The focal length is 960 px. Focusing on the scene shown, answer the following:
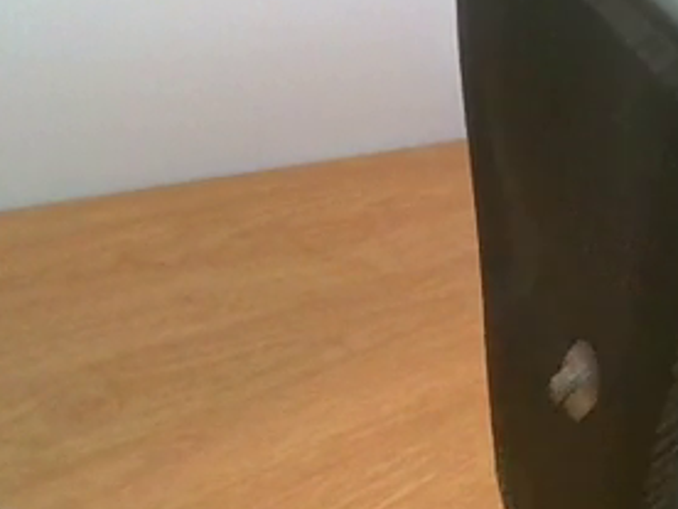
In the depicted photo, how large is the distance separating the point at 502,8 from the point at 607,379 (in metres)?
0.05

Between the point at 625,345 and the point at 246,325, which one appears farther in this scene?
the point at 246,325

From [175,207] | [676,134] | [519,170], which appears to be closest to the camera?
[676,134]

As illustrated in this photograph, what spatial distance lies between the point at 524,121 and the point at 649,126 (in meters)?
0.03

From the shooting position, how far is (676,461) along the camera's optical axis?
3.84 inches

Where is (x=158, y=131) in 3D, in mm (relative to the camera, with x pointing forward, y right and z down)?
(709, -124, -87)

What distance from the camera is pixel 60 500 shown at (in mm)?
489

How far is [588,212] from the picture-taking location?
107mm

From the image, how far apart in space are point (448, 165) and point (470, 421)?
331 mm

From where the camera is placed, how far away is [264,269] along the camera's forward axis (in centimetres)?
67.8

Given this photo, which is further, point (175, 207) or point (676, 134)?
point (175, 207)

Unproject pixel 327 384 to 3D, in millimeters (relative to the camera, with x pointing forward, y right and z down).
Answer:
(600, -5, 80)

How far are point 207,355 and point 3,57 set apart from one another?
0.696ft

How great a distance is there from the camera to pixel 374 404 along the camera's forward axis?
23.44 inches

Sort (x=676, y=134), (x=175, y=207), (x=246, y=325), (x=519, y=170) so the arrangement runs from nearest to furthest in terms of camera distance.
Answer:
(x=676, y=134) < (x=519, y=170) < (x=246, y=325) < (x=175, y=207)

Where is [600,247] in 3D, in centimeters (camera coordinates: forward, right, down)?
(10.5, 2.9, -0.1)

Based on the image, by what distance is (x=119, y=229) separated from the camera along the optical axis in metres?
0.67

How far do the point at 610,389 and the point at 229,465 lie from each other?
1.443ft

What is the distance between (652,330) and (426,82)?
775mm

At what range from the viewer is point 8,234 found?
2.105ft

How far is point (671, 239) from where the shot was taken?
0.291ft

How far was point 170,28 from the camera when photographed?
66.1 cm

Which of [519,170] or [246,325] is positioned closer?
[519,170]
